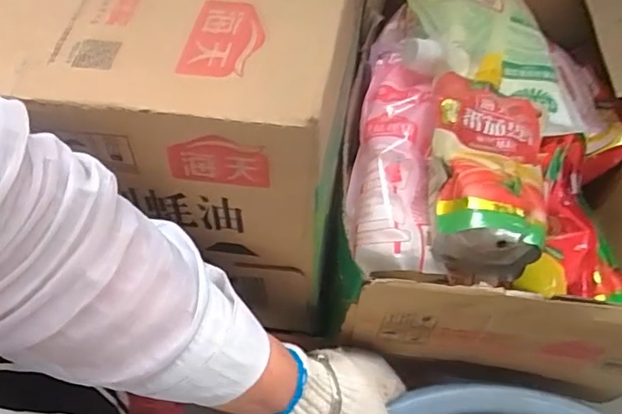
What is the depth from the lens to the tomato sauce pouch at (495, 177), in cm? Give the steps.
Edge pixels: (487, 83), (487, 282)
Real size parallel to the image plane ~ 14.4 cm
Size in pixels = 282 - 83 = 199 px
Focal length ~ 560 px
Distance = focal length * real size / size in pixels = 560 * 14.4 / 199 = 40.5 cm
